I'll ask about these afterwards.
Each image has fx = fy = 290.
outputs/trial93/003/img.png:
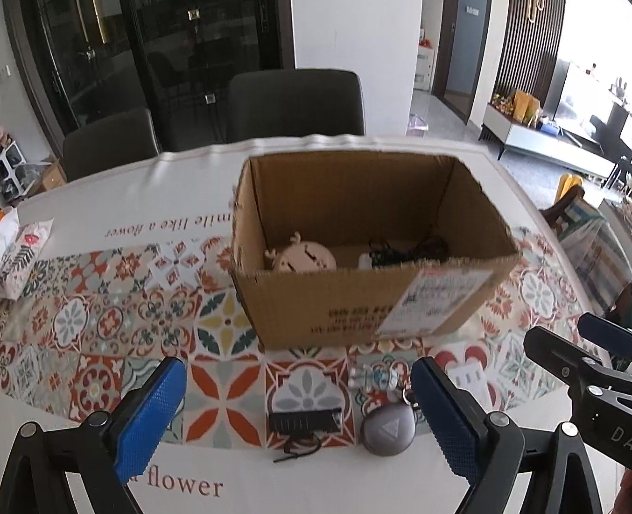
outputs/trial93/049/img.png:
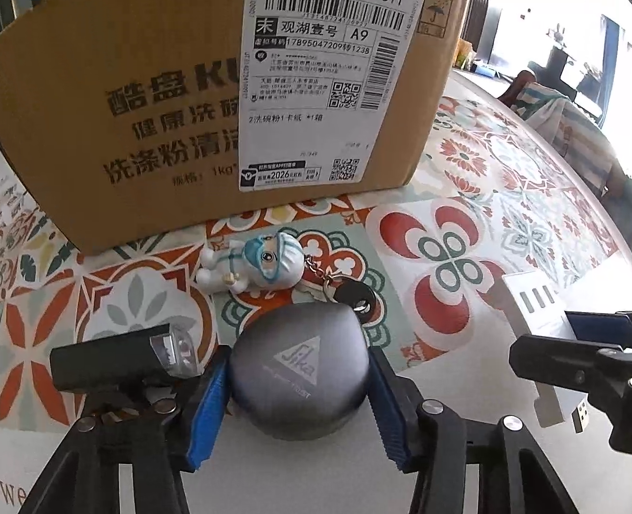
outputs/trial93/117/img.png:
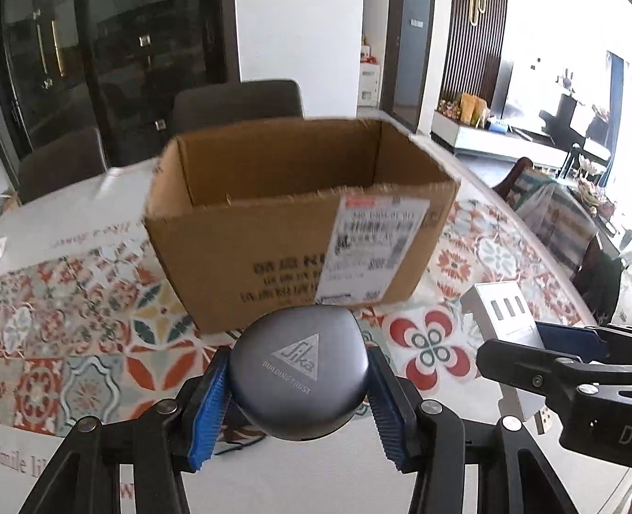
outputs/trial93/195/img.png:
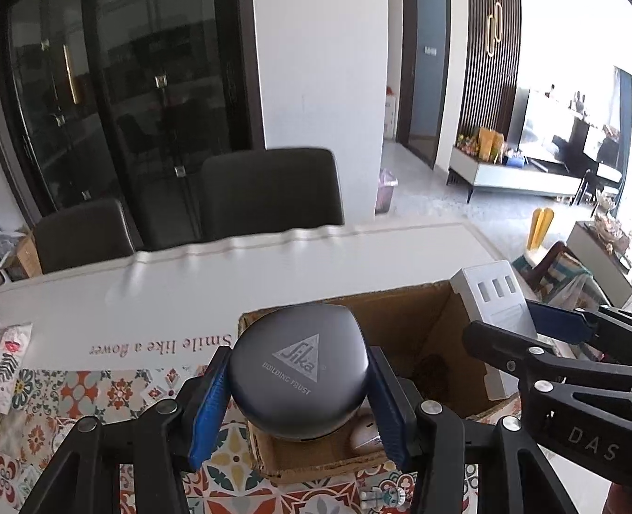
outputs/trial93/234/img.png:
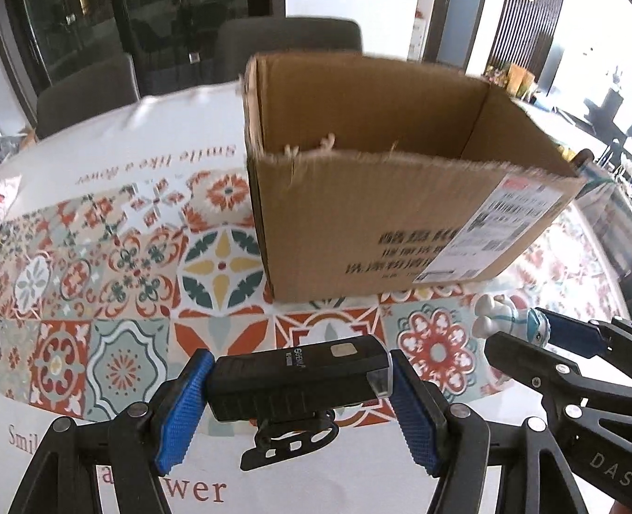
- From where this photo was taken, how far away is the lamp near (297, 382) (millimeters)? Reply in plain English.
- Roughly 97 mm.
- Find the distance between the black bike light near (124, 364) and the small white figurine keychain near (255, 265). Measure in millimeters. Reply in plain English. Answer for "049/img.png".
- Around 71 mm, point to point.
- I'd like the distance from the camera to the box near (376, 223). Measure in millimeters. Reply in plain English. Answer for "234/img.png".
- 159 mm.
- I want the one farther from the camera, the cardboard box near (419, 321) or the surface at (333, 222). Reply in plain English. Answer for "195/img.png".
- Probably the surface at (333, 222).
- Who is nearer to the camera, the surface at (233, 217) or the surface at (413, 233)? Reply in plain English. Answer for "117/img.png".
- The surface at (233, 217) is closer.
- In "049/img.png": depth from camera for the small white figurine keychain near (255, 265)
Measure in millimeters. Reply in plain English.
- 125 mm.
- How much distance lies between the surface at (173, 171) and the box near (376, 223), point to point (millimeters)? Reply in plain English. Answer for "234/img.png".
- Approximately 297 mm.
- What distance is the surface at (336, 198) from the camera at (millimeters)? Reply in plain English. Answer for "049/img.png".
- About 185 mm from the camera.
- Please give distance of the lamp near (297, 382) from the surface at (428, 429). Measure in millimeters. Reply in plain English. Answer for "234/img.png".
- ~50 mm
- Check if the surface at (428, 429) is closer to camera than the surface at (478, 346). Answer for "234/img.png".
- yes
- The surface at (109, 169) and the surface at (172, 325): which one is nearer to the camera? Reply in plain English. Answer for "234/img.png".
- The surface at (172, 325) is the nearer one.
